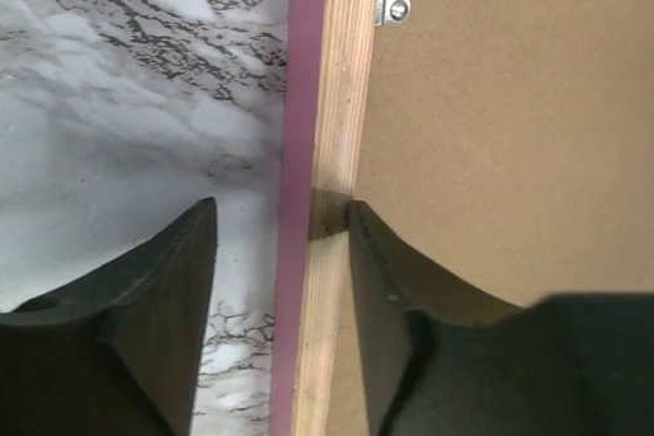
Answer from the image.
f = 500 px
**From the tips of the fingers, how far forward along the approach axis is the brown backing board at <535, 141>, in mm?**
47 mm in the pointing direction.

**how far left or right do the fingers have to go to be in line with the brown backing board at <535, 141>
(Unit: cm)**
9.8 cm right, more or less.

